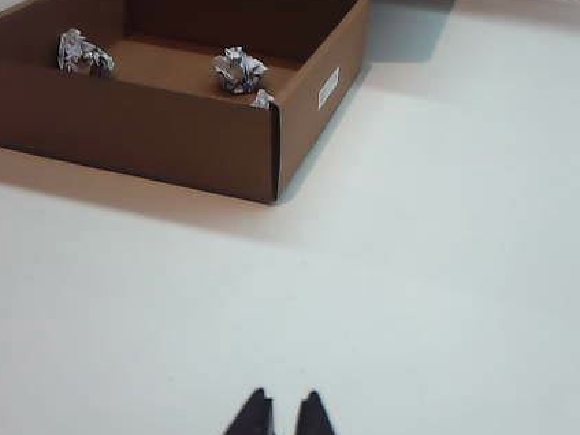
A string stretched from the surface at (267, 175) to the surface at (183, 140) would measure 0.049 meters.
Of the surface at (396, 411) and the surface at (130, 287), nearest the camera position is the surface at (396, 411).
The distance from the camera to the surface at (183, 140) comes out to 0.339 meters.
The camera depth at the surface at (408, 237) is 0.327 meters.
Measured from the camera, the surface at (29, 147) is 0.382 meters away.
